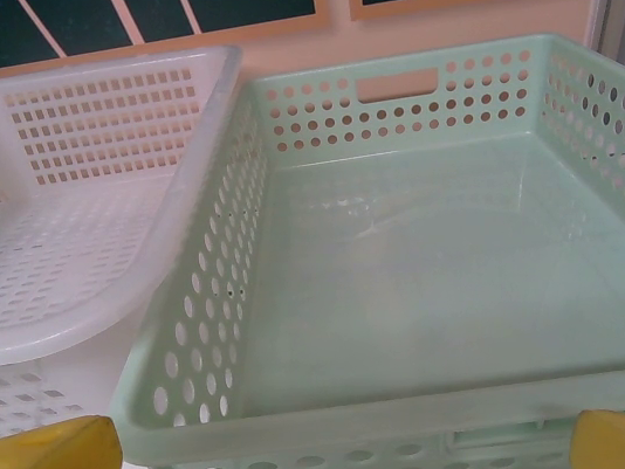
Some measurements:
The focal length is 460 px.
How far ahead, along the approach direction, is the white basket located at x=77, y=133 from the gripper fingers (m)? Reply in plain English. In the gripper's forward direction, the gap from the tips to the white basket located at x=77, y=133 measures 0.353 metres.
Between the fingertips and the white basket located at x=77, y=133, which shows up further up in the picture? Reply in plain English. In the picture, the white basket located at x=77, y=133 appears further up.
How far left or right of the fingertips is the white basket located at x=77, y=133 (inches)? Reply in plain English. The lateral offset of the white basket located at x=77, y=133 from the gripper fingertips is 9.2 inches left.
